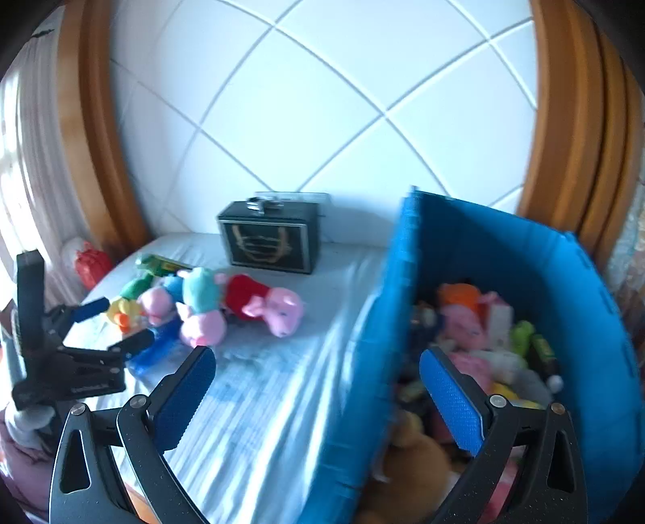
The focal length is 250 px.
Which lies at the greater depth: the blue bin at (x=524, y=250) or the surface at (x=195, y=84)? surface at (x=195, y=84)
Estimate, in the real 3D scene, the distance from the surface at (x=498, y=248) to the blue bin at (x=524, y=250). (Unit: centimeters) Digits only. 6.7
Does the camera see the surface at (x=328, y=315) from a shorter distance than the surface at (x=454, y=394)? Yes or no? No.
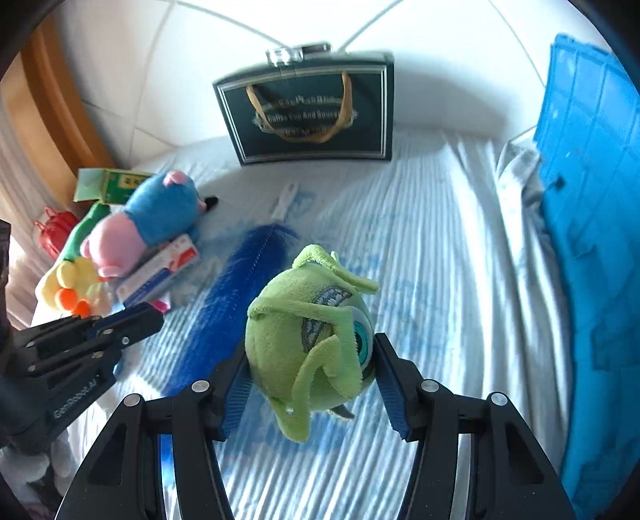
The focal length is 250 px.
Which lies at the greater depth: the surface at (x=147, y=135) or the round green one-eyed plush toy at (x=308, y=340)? surface at (x=147, y=135)
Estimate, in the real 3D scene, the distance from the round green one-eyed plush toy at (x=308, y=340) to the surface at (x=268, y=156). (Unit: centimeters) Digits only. 39.3
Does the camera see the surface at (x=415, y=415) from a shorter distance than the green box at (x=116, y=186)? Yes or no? Yes.
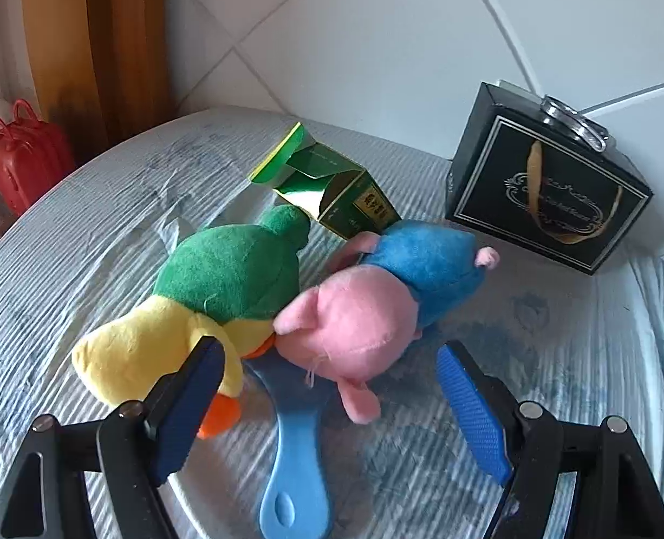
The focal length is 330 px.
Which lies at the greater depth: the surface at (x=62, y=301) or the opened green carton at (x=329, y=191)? surface at (x=62, y=301)
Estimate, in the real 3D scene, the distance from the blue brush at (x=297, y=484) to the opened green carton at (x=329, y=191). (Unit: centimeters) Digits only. 20.7
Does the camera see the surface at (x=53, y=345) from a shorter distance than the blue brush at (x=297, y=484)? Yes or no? No.
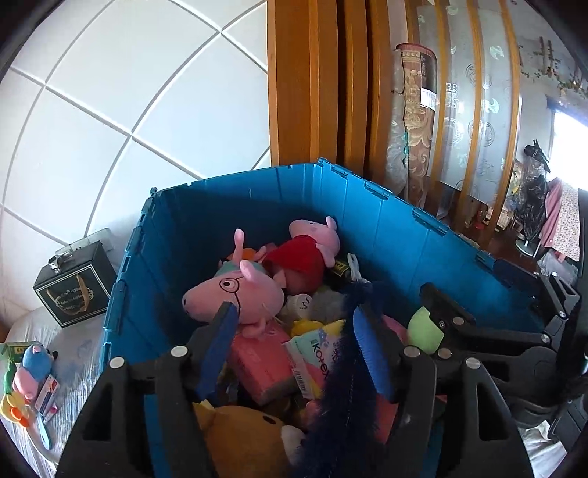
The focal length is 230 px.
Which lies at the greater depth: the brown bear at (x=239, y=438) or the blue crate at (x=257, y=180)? blue crate
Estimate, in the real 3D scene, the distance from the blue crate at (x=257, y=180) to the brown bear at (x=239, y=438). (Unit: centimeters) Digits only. 46.5
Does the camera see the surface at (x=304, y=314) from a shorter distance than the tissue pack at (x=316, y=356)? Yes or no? No.
